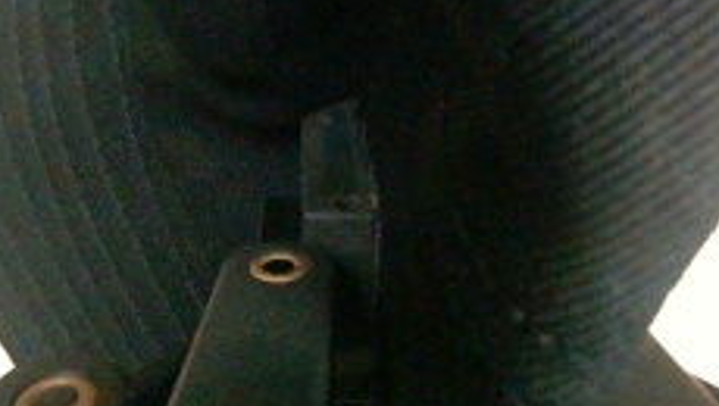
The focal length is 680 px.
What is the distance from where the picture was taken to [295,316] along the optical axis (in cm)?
7.1

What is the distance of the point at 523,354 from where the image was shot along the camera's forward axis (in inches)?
2.54

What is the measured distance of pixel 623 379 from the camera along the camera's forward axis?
6.5 cm

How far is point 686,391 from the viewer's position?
66mm

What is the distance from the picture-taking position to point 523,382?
65 mm

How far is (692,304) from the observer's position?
267mm

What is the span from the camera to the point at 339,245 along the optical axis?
0.086 metres

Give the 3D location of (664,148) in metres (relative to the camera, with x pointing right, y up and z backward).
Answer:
(0.023, 0.004, -0.054)

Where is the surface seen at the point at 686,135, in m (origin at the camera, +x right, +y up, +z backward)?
(0.025, 0.005, -0.053)

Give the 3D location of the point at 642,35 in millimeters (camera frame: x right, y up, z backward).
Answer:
(21, 12, -51)

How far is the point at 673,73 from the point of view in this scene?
0.169 feet

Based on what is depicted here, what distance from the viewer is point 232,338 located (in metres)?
0.068
